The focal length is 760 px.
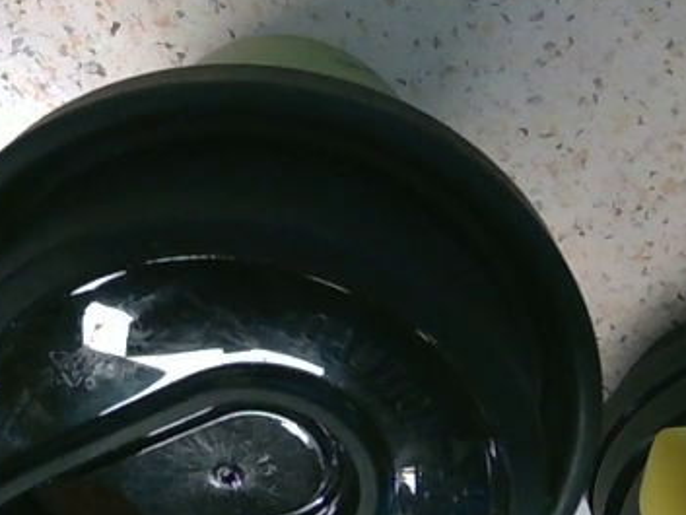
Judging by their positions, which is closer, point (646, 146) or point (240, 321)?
point (240, 321)

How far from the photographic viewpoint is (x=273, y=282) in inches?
3.02

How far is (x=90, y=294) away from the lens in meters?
0.076

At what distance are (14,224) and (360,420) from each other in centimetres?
4.4

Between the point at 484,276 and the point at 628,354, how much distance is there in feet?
0.501

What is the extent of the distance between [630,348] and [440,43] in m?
0.102

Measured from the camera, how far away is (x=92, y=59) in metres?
0.183

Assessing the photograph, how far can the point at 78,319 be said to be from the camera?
0.078 m

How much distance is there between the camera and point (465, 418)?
0.083 meters

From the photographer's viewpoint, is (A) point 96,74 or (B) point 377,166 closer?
(B) point 377,166

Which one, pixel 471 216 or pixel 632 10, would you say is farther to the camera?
pixel 632 10

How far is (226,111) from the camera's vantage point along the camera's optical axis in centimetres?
8.1

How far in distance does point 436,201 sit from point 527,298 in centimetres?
1.6

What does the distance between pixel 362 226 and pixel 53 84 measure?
138 millimetres

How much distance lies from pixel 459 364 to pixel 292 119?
0.101 ft

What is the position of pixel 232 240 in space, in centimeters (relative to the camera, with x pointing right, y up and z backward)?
(-1.1, 0.2, -7.5)

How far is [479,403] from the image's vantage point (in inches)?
3.22

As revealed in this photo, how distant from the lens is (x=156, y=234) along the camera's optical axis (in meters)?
0.074

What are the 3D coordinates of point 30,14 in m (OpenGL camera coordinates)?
(-0.078, 0.060, -0.178)

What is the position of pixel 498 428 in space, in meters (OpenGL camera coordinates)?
(0.016, -0.017, -0.083)

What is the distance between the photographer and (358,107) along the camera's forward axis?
0.269 ft
